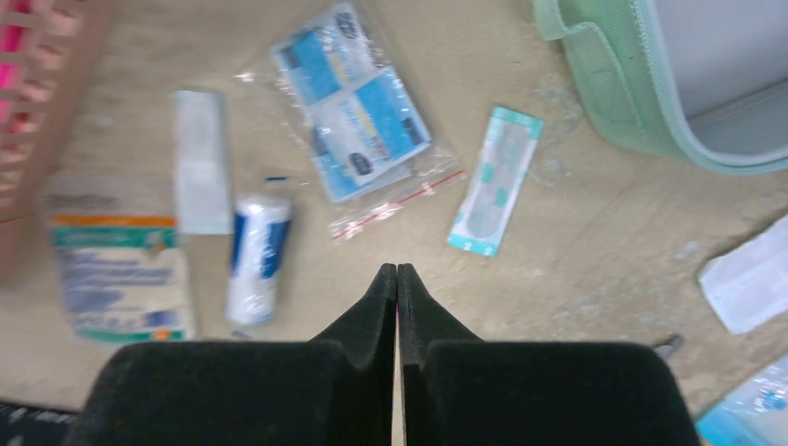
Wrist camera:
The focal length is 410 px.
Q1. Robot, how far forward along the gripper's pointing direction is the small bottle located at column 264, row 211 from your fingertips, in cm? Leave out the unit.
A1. 7.1

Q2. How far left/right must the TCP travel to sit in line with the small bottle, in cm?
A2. left by 7.7

